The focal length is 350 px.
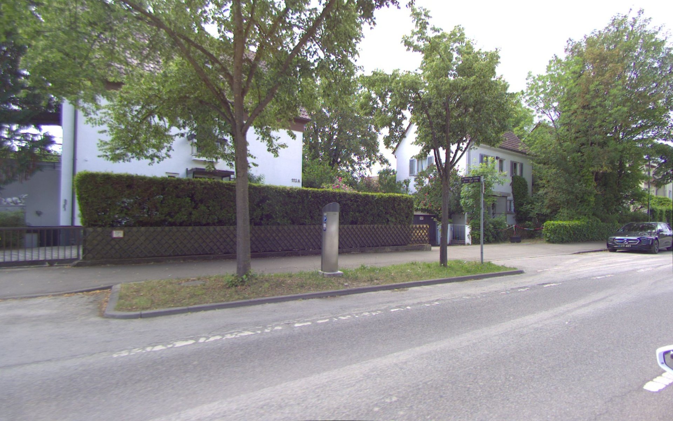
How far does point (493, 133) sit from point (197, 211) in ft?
31.9

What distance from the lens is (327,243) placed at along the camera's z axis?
8.98 meters

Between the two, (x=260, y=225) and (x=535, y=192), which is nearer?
(x=260, y=225)

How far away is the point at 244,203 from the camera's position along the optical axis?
7.16m

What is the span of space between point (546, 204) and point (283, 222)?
22288 millimetres

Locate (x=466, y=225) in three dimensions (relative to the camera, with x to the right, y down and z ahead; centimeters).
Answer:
(799, 74, 2170)

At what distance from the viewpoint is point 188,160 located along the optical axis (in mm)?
15109

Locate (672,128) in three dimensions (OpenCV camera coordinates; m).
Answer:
(22.81, -5.56, 23.61)

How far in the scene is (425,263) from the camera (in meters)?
10.4

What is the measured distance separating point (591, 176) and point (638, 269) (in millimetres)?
19434

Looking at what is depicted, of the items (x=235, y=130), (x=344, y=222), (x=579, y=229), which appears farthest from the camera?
(x=579, y=229)

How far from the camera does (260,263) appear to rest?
9703 mm

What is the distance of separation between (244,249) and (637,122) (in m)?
30.2

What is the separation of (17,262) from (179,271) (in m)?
4.00

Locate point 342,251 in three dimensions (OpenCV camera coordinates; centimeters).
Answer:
(14, 135, 1269)

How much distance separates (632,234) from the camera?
16728 millimetres

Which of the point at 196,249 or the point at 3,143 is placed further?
the point at 3,143

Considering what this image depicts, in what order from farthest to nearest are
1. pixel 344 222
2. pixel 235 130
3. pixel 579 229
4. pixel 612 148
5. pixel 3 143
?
pixel 612 148
pixel 579 229
pixel 3 143
pixel 344 222
pixel 235 130

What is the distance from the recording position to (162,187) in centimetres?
1035

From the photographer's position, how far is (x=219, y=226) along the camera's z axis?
10563mm

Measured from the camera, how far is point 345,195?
12967 mm

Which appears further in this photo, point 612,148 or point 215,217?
point 612,148

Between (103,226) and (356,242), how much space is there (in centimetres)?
803
